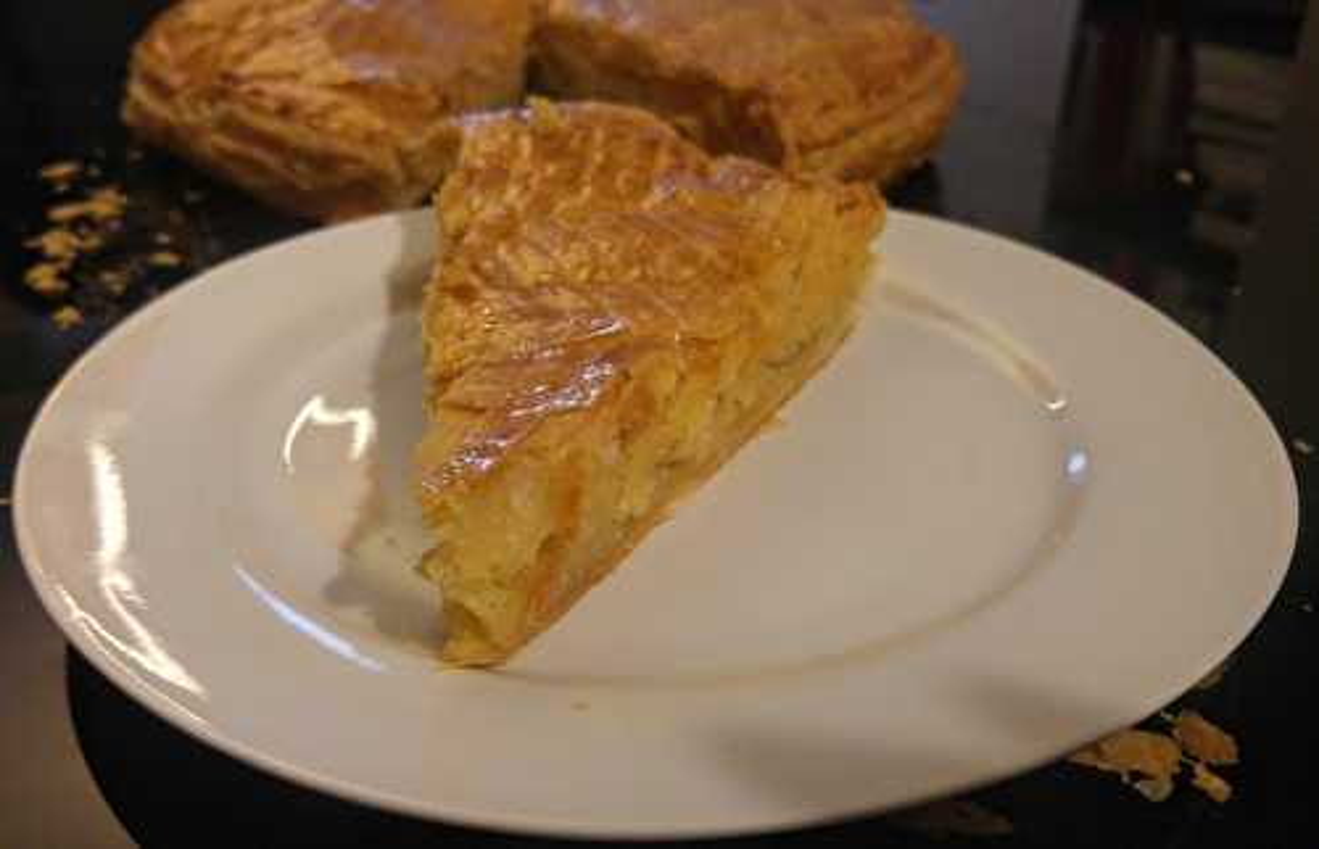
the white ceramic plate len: 22.8 cm
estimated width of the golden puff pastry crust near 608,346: 7.4 cm
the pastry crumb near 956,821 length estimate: 2.0 cm
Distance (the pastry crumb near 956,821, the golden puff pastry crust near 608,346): 10.9 cm
